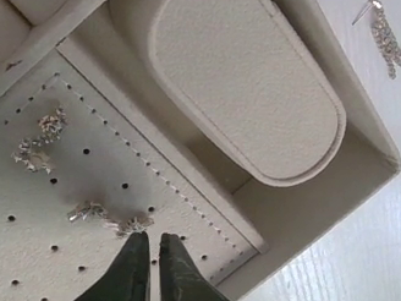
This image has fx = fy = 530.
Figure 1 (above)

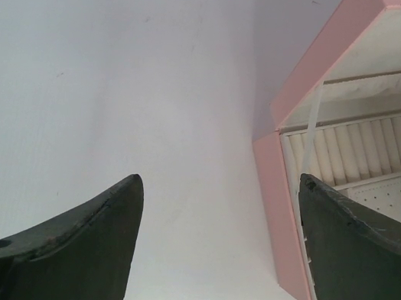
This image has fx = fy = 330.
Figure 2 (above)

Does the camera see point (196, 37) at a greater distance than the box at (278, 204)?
yep
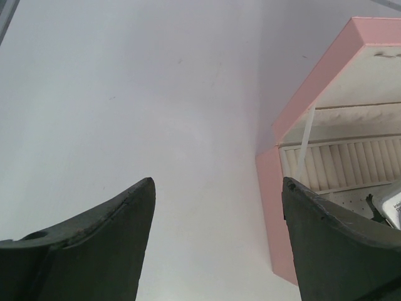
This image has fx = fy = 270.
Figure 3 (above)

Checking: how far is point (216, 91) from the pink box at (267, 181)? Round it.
16cm
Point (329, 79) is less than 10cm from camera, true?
nope
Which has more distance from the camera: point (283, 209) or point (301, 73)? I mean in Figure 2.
point (283, 209)
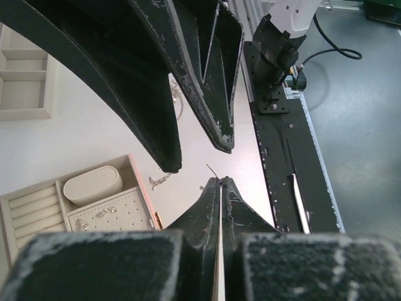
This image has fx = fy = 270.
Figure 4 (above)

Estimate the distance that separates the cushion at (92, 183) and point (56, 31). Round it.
27cm
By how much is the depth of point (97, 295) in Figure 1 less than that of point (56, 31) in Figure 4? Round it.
5cm
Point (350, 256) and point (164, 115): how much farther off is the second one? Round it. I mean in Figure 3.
34cm
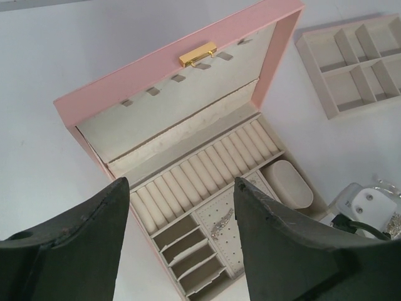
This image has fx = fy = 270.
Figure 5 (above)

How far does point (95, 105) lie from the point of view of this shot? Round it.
19cm
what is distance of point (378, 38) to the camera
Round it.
57cm
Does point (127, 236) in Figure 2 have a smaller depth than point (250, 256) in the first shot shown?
yep
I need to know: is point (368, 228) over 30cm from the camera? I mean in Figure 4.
yep
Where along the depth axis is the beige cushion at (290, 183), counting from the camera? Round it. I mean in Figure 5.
37cm
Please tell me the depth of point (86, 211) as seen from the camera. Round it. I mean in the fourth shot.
37cm
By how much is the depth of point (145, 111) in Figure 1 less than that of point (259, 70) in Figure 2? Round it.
26cm
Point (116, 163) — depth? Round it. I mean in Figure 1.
15cm
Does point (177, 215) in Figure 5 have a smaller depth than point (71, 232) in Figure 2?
nope
